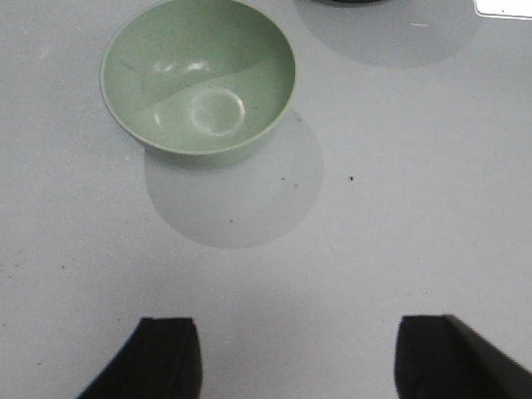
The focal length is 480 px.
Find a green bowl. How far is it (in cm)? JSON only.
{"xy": [198, 72], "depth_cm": 40.4}
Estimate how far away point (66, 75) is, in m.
0.396
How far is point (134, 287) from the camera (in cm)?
33.3
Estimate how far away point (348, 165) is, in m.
0.375
